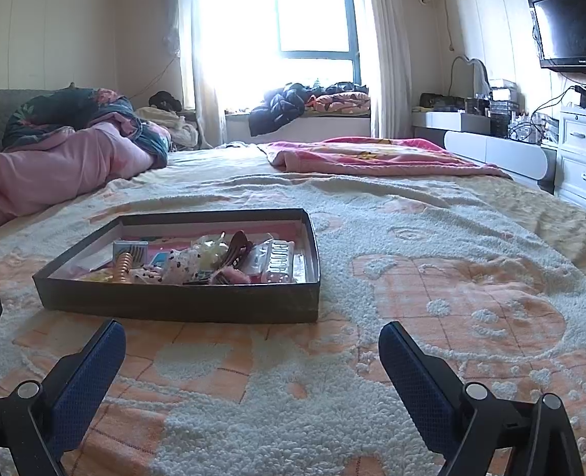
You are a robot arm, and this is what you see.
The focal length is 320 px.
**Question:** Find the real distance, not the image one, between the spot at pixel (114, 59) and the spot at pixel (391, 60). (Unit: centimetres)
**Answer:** It's about 271.1 centimetres.

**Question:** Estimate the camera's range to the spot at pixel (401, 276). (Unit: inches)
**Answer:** The spot at pixel (401, 276) sits about 13.0 inches away.

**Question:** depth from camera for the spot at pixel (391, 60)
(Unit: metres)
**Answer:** It's about 2.504 metres away.

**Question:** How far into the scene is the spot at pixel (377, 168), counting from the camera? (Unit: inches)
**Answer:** About 34.1 inches from the camera.

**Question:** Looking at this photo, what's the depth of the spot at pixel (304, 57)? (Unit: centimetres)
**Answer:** Around 310.0 centimetres.

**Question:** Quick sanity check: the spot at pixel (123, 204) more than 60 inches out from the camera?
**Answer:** No.

